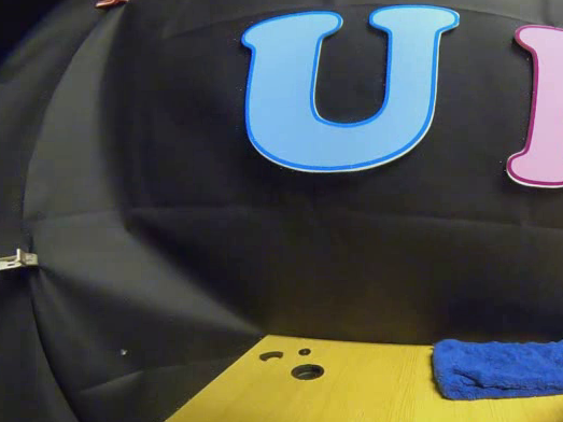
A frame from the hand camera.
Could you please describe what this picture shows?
A black sheet hangs behind a wooden surface with dark holes in it and a folded blue cloth on top, with a large blue letter U and part of a pink letter attached to the sheet.
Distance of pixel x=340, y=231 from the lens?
It's about 533 millimeters away.
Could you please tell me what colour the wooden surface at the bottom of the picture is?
The wooden surface is yellow.
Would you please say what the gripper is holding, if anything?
Nothing that can be seen.
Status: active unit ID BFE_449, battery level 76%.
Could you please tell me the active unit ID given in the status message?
The active unit ID is BFE_449.
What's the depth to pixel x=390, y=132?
461 millimeters or so.
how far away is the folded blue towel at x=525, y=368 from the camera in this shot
371 millimeters.
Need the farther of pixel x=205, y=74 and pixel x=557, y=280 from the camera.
Pixel x=205, y=74 lies farther out.
